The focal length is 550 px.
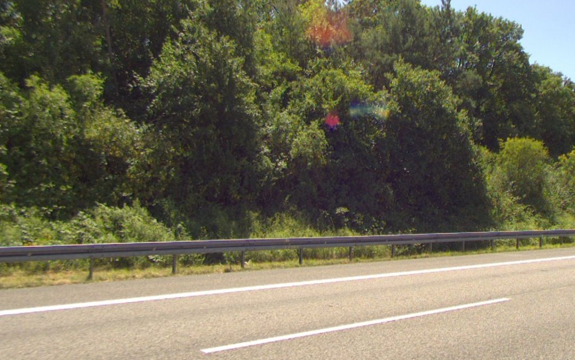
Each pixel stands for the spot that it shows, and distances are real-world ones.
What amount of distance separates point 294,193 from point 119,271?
29.4 feet

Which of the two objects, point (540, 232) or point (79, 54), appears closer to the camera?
point (79, 54)

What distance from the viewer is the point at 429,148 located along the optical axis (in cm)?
2588

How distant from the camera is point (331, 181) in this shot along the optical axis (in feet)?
75.3

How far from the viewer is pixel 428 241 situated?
22.1 m

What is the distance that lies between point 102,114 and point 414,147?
13233 mm

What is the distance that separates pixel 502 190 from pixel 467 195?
190cm

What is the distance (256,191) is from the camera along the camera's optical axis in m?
20.7

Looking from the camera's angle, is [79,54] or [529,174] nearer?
[79,54]

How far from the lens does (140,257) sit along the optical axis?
50.0ft

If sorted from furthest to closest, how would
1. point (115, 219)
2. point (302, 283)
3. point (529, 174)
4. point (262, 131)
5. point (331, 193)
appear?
point (529, 174) > point (331, 193) > point (262, 131) > point (115, 219) > point (302, 283)

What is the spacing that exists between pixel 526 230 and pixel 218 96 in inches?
548

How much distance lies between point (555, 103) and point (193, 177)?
38.5 m

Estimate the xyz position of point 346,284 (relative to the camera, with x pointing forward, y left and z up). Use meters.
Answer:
(11.01, -1.20, -2.03)

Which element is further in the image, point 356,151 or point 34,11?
point 356,151

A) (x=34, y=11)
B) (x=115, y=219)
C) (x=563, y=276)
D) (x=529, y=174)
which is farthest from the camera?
(x=529, y=174)

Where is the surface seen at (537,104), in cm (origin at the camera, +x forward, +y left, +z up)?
(4672, -2176, 634)

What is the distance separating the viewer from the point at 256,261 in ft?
55.2

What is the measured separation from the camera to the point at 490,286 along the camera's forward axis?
10.6 m

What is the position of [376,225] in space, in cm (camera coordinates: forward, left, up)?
(2274, -370, -181)

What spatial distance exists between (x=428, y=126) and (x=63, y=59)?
75.6 feet

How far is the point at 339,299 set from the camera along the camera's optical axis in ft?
30.0

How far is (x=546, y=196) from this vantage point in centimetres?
3370
